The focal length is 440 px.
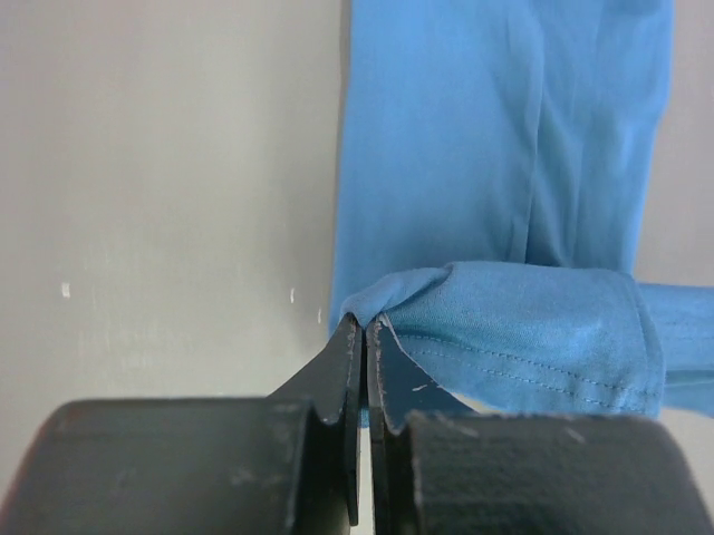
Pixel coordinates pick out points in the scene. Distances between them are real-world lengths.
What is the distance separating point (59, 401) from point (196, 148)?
0.170 meters

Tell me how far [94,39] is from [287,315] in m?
0.192

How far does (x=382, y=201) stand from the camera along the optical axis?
0.865 ft

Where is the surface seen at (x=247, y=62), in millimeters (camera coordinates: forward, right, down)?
(254, -68, -121)

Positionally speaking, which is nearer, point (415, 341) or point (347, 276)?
point (415, 341)

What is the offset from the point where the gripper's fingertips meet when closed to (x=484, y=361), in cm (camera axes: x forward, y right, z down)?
(2.9, 4.9, 1.9)

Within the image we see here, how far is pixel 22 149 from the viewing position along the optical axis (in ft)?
0.796

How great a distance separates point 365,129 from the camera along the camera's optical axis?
0.260m

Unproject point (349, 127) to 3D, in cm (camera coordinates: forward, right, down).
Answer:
(25.9, -0.8, -8.4)

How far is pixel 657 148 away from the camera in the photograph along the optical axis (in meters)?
0.291

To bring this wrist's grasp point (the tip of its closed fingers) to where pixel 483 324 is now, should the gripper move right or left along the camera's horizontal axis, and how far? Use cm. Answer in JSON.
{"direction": "right", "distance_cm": 4.6}

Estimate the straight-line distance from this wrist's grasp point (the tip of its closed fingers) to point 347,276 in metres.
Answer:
0.116

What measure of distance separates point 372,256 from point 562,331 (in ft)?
0.402

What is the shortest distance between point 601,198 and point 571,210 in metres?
0.023

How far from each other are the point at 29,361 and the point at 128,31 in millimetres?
199

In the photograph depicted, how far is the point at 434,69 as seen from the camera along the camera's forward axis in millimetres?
260

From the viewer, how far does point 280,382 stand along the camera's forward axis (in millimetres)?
271

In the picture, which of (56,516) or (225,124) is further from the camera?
(225,124)

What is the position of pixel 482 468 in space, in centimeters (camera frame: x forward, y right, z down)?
(3.1, 0.9, 1.4)

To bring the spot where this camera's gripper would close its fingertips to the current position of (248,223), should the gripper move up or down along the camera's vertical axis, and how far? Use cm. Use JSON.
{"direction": "up", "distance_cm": 4.6}

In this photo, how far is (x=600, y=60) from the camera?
0.890 feet

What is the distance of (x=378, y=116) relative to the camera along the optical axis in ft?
0.850

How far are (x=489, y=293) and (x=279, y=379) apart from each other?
15.5cm

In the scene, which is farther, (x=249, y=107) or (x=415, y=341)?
(x=249, y=107)

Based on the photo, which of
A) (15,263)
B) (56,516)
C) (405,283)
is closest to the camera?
(56,516)

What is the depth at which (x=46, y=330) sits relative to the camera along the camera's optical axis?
0.251 metres

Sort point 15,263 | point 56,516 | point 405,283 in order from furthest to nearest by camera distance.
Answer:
point 15,263 → point 405,283 → point 56,516
